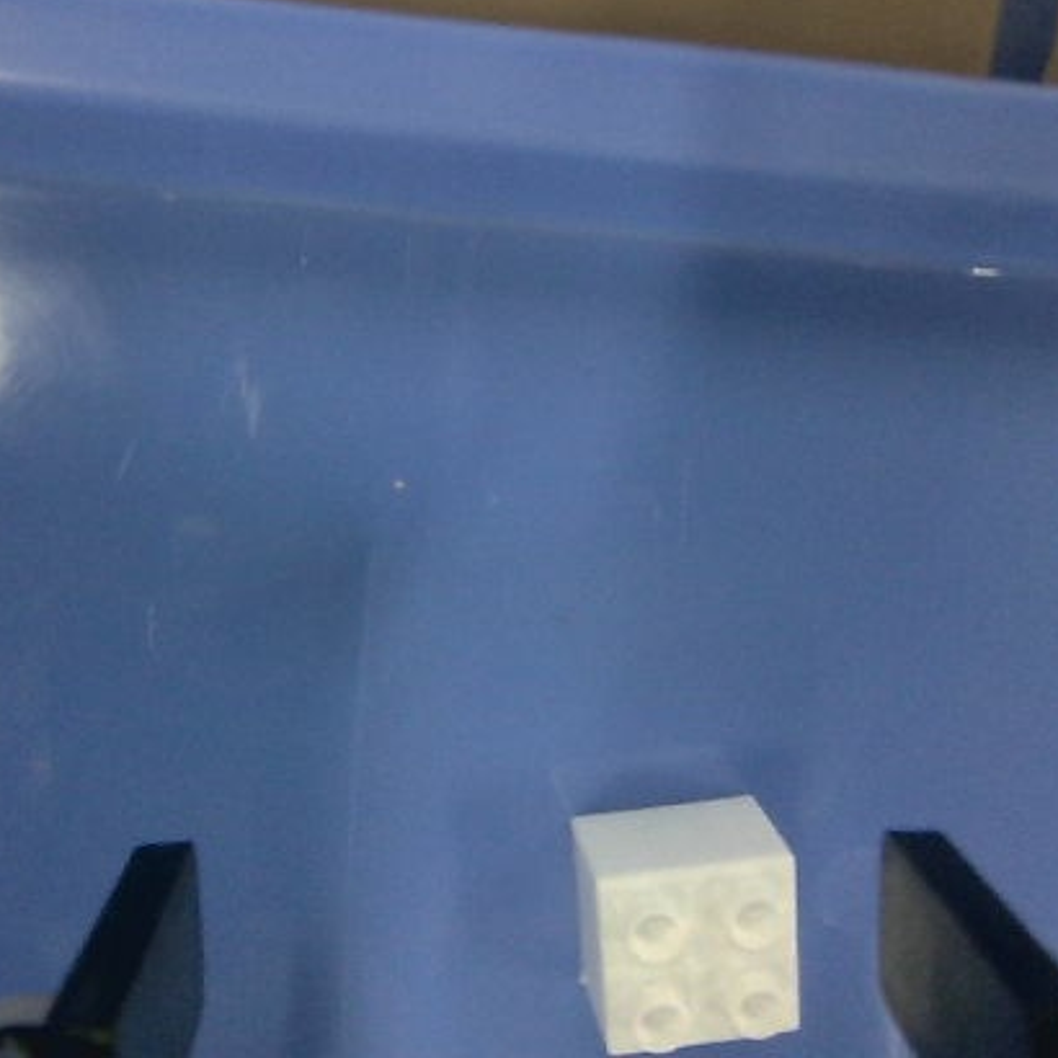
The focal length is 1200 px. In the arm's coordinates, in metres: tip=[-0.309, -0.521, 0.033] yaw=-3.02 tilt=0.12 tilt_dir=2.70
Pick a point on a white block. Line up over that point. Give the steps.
White block: at (685, 883)
Going straight down, the gripper lands at: (490, 747)
Gap right in the picture: about 0.027 m
Gap up in the picture: about -0.014 m
Picture right, in the arm's axes = (cos(yaw), sin(yaw)) = (cos(-3.02), sin(-3.02)) = (-0.993, -0.121)
Picture up, in the arm's axes = (-sin(yaw), cos(yaw)) = (0.121, -0.993)
Move = gap right * picture right + gap up * picture up = 0.027 * (-0.993, -0.121) + (-0.014) * (0.121, -0.993) = (-0.029, 0.011) m
Goal = tip + move = (-0.309, -0.521) + (-0.029, 0.011) = (-0.338, -0.510) m
Length of the move = sqrt((-0.029)^2 + 0.011^2) = 0.031 m
Lined up before moving (within 0.02 m)? 0.031 >= 0.02, so no
